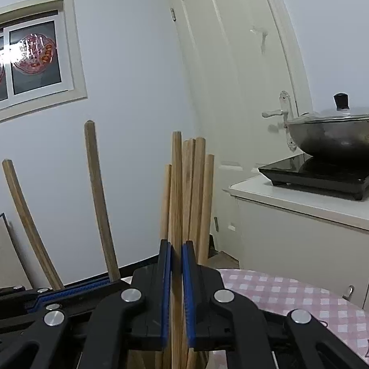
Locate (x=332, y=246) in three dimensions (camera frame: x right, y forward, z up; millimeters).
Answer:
(259, 367, -108)

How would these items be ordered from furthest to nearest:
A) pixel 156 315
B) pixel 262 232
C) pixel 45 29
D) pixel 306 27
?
pixel 45 29 > pixel 306 27 > pixel 262 232 > pixel 156 315

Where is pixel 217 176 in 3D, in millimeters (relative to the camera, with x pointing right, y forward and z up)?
(213, 1590, 53)

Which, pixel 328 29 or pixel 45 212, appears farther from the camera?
pixel 45 212

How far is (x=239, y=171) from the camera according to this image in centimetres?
137.0

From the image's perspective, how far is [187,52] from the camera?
1469 mm

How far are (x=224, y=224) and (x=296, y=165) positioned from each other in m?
1.175

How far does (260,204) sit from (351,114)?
28.0 centimetres

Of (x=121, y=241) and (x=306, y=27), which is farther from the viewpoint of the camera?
(x=121, y=241)

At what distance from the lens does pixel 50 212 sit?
4.510 ft

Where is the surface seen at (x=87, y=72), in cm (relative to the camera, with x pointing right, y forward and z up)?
(-60.2, 136.8, 70.9)

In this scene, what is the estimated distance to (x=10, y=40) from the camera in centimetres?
116.4

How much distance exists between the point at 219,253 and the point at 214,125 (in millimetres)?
917

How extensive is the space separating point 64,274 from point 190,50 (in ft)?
5.521

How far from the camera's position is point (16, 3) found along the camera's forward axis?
105.1cm

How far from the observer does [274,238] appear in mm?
507

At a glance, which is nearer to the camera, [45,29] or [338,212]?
[338,212]

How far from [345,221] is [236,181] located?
1.090m

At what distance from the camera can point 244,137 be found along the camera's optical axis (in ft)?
4.095

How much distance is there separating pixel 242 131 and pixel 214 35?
558mm

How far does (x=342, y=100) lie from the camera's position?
0.495 meters

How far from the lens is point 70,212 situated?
1429 millimetres

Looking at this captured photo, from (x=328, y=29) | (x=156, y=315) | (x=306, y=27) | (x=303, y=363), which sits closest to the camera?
(x=303, y=363)
